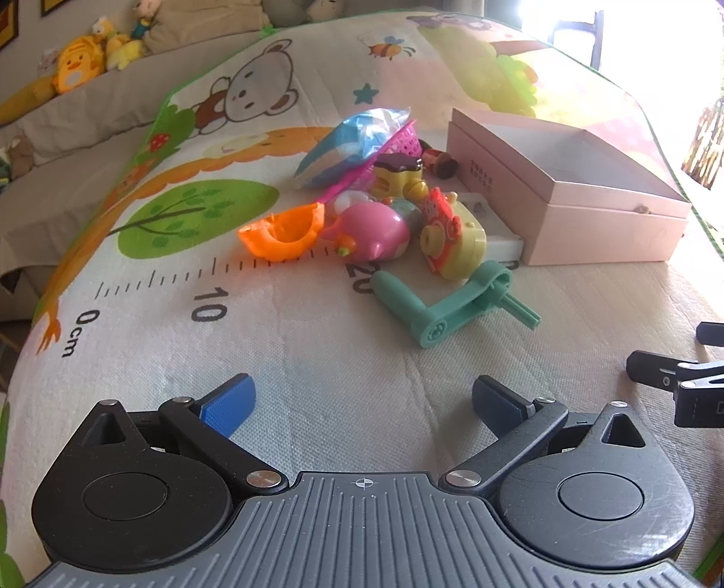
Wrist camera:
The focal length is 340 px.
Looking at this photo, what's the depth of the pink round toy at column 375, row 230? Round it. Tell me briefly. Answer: About 20 centimetres.
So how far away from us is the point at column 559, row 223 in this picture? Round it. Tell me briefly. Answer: 20 centimetres or so.
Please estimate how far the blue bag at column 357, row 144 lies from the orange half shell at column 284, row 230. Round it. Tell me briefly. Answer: 10 centimetres or so.
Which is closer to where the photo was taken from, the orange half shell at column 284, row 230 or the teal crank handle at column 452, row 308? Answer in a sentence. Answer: It's the teal crank handle.
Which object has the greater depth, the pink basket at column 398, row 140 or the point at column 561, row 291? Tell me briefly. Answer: Probably the pink basket at column 398, row 140.
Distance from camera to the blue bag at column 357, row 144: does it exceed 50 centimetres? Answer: no
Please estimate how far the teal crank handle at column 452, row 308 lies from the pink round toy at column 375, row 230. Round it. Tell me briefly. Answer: Roughly 7 centimetres in a straight line.
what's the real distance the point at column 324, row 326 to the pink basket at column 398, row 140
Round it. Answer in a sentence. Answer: The distance is about 18 centimetres.
